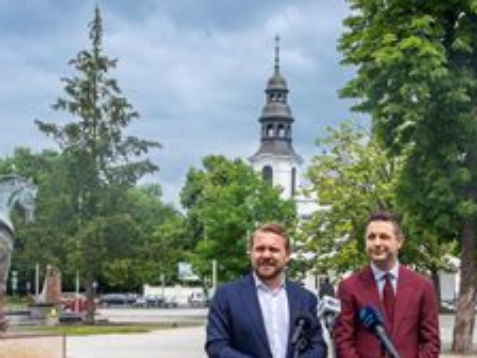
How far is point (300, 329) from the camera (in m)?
3.227
